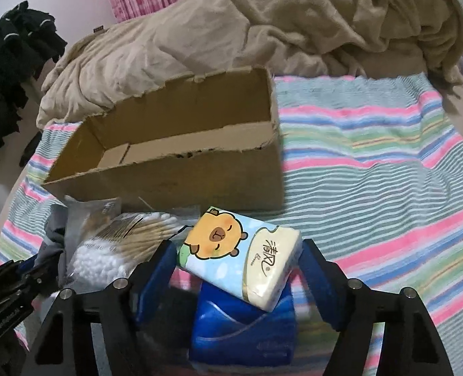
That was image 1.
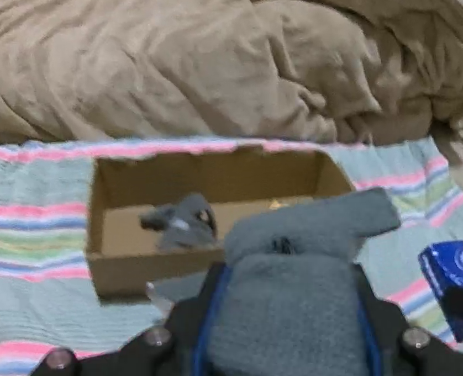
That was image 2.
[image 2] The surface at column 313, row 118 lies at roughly 50.4 cm from the camera.
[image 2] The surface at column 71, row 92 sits 43.4 cm from the camera.
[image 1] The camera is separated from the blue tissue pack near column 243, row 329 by 9.2 cm.
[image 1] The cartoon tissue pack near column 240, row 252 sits 10.6 cm from the camera.
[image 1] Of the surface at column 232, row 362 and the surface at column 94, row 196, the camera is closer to the surface at column 232, row 362.
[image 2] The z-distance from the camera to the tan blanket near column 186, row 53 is 44.0 cm.
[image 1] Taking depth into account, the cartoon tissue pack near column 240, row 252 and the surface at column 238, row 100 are 16.3 cm apart.
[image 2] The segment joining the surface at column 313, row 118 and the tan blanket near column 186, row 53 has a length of 21.6 cm.
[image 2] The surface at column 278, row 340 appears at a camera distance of 7.4 cm.
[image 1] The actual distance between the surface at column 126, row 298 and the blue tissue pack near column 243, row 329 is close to 6.4 cm.
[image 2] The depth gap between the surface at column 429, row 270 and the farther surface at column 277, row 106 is 26.2 cm.
